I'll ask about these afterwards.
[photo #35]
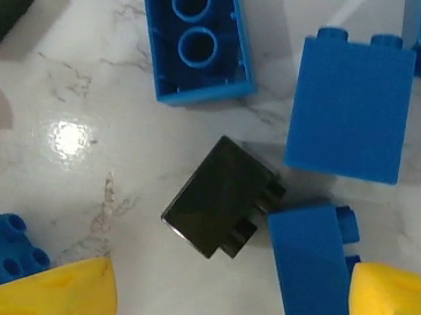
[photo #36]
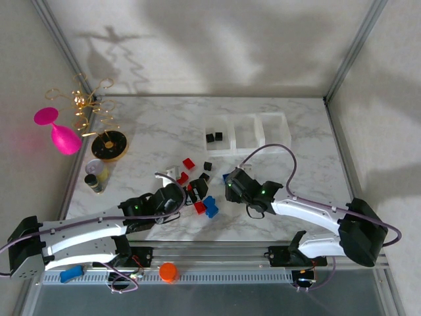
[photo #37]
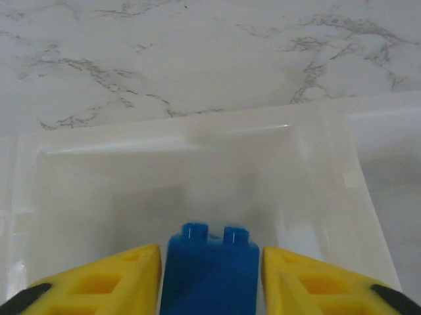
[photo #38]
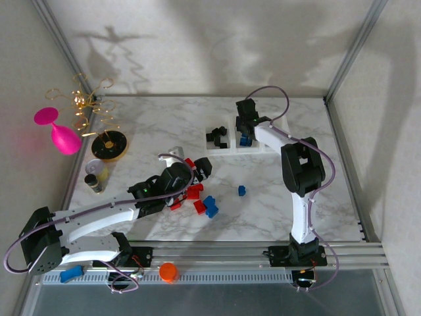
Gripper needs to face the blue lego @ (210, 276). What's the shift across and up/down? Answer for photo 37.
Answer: 0.0 cm to the left, then 0.2 cm down
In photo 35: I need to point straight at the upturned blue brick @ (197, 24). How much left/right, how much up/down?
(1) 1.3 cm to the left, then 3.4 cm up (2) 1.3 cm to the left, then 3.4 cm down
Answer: 1
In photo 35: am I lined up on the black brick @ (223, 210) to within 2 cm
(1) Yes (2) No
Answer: 1
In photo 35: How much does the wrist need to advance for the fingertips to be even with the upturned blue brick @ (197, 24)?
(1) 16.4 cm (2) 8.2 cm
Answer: 2
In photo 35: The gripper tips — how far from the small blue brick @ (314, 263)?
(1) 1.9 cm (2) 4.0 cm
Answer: 2
